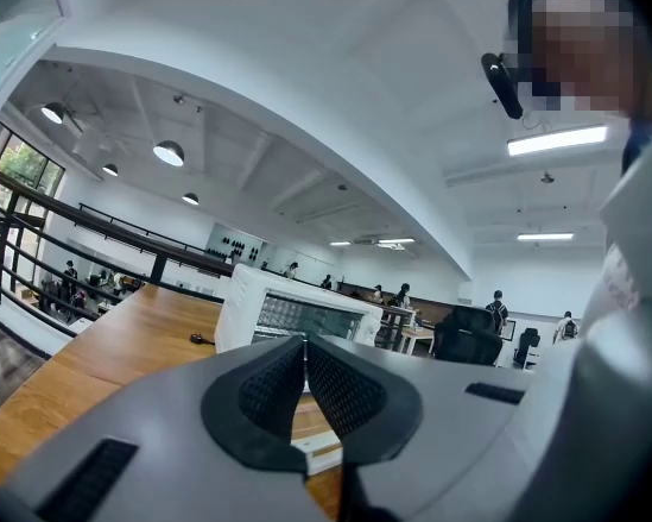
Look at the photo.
Of the spot at (386, 341) and the spot at (251, 162), nearest the camera position is the spot at (386, 341).
The camera sees the spot at (222, 208) at a depth of 4.6 metres.
The spot at (411, 212) lies at roughly 2.2 metres from the camera.
Between the spot at (147, 261) and the spot at (469, 258), the lens is nearest to the spot at (147, 261).
Straight-line distance, the spot at (386, 341) to the spot at (222, 208): 5.2 metres.
